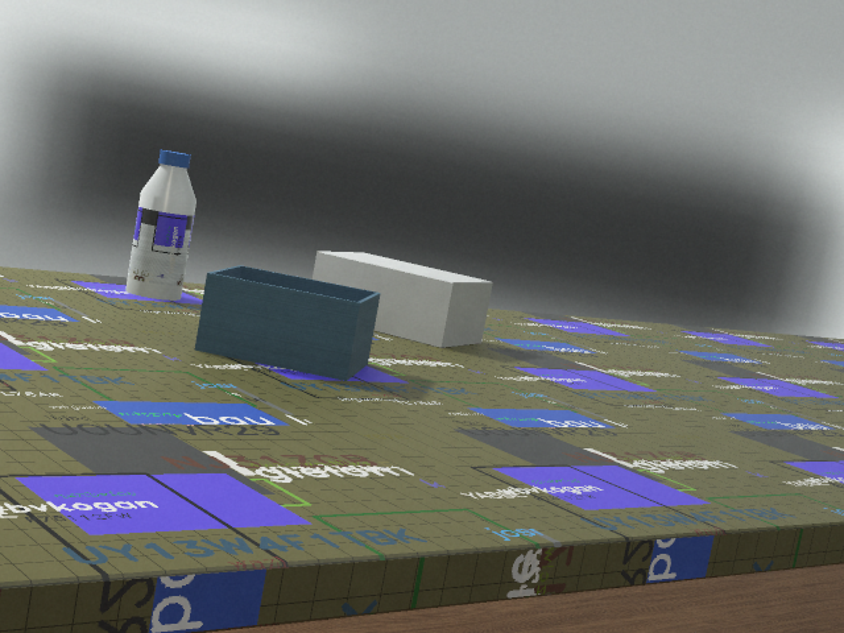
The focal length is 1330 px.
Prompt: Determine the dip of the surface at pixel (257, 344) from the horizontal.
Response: 90°.

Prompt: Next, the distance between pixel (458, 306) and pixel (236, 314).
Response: 337 mm.

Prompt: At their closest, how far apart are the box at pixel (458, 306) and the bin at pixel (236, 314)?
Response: 188 mm.

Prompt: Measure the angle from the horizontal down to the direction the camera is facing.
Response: 7°.

